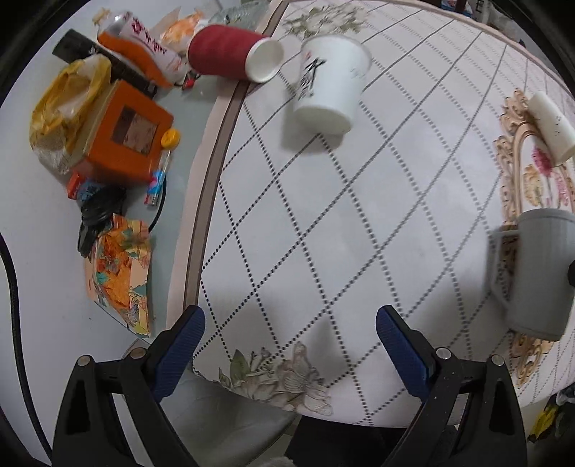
Of the point at (x=230, y=74) and the point at (x=313, y=408), which one is farther from the camera?
(a) the point at (x=313, y=408) (b) the point at (x=230, y=74)
b
What distance is the point at (x=228, y=63) from the camera at?
(a) 368 mm (b) 185 mm
b
Give the 3D distance separating the point at (x=339, y=405) and the point at (x=313, y=408).
26 mm
Is the point at (x=112, y=274) located more distant from the camera compared to the point at (x=454, y=141)?
(a) No (b) Yes
b
how far away is the point at (x=339, y=405) from the camera in this shot
(a) 167 mm (b) 89 mm
a
How far off is the point at (x=290, y=334) from whoever took this picture?
(a) 188 mm (b) 372 mm (c) 738 mm (d) 1462 mm
a
